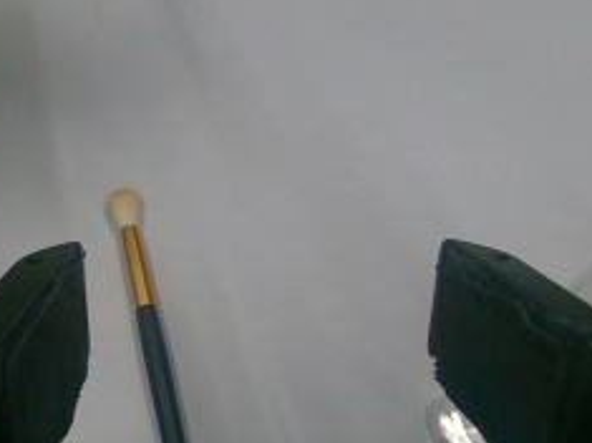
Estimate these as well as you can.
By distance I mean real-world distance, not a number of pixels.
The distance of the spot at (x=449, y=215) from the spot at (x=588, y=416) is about one hundred sixty-three millimetres.
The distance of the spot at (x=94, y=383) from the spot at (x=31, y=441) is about one hundred eighteen millimetres.
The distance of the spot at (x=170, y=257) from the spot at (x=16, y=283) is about one hundred twenty-nine millimetres.
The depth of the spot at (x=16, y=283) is seventy-seven millimetres.
